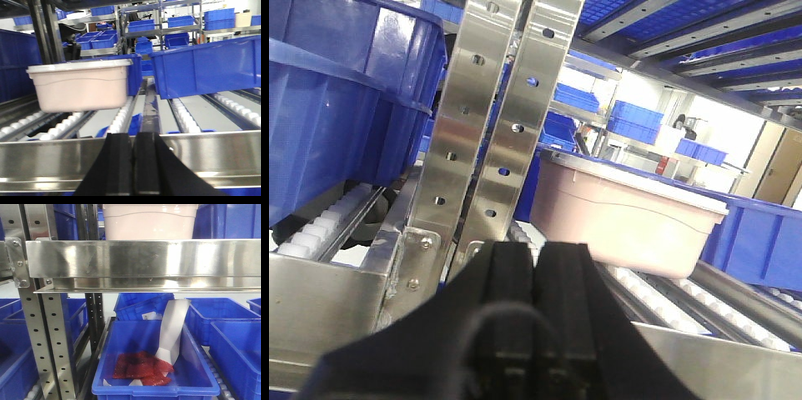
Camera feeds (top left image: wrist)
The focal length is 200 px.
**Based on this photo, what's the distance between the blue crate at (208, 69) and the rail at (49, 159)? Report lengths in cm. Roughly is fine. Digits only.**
54

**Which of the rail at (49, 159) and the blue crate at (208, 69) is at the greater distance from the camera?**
blue crate

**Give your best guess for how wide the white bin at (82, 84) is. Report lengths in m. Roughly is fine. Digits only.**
0.15

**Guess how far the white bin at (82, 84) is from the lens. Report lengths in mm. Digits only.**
577

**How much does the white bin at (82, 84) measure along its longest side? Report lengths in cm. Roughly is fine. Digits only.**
27

